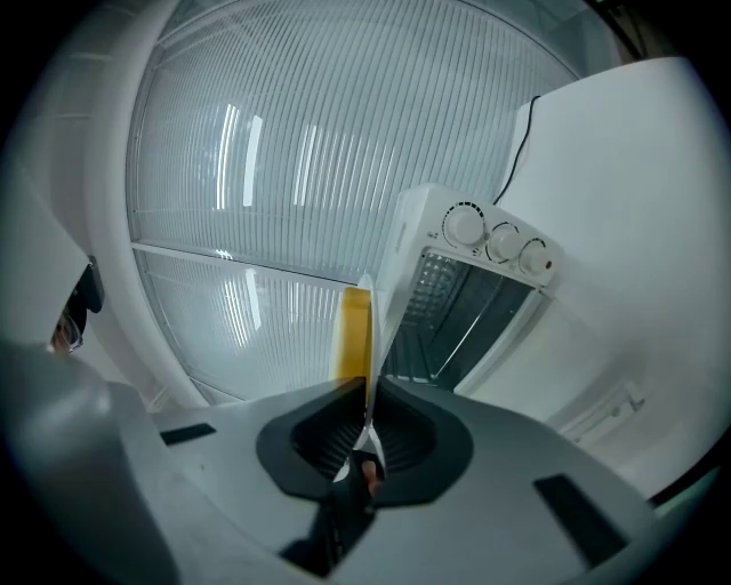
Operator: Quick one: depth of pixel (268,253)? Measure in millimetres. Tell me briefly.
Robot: 493 mm, roughly.
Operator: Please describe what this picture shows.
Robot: A wide-angle view from a gripper shows its jaws around a thin upright object beside a yellow item, with a white toaster oven and a ribbed translucent panel beyond.
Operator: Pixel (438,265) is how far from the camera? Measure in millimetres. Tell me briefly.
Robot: Close to 458 mm.
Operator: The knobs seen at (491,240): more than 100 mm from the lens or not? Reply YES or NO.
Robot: YES
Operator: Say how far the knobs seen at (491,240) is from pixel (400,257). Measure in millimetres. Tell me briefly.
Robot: My estimate is 118 mm.
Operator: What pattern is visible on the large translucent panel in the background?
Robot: The panel has a pattern of narrow, parallel ribs or stripes.
